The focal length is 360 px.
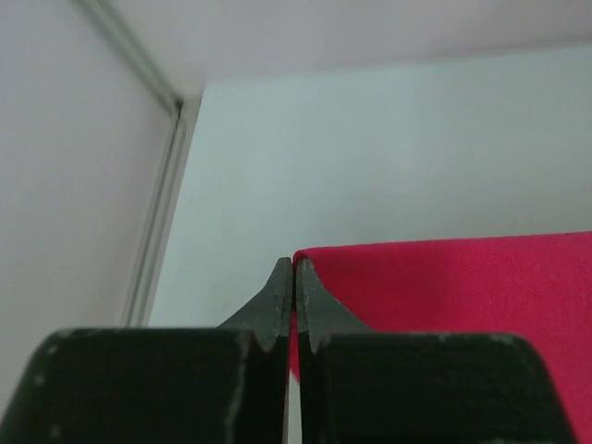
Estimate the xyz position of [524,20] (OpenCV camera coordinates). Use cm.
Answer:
(30.7, -26.9, 48.4)

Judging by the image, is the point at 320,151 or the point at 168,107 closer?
the point at 320,151

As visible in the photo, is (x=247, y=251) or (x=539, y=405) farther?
(x=247, y=251)

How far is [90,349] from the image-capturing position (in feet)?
0.11

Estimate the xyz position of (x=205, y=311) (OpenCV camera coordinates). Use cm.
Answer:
(-11.6, 11.5, 46.3)

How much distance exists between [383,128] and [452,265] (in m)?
0.38

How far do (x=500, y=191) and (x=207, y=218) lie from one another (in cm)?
38.6

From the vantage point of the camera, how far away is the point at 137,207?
0.57 metres

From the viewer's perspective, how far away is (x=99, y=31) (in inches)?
20.00

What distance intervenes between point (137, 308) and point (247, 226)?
19.7 centimetres

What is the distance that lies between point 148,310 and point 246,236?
0.17 m

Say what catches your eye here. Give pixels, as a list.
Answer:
- cloth (444, 282)

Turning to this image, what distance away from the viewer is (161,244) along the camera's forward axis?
54.2cm

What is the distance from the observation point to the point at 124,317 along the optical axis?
52.0 cm

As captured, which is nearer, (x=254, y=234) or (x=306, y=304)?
(x=306, y=304)

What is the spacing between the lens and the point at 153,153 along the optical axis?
0.61 m

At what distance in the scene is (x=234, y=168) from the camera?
0.55 m

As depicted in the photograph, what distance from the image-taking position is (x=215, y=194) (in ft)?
1.75
